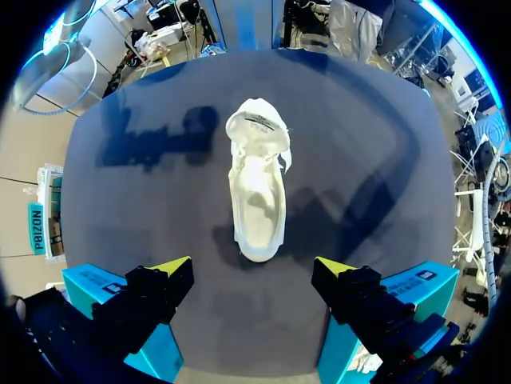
How far away does the white shoe sit from the point where this was shot? -> 19.0 cm or so.
I need the width of the white shoe. -> Around 7.0 cm, I'd say.
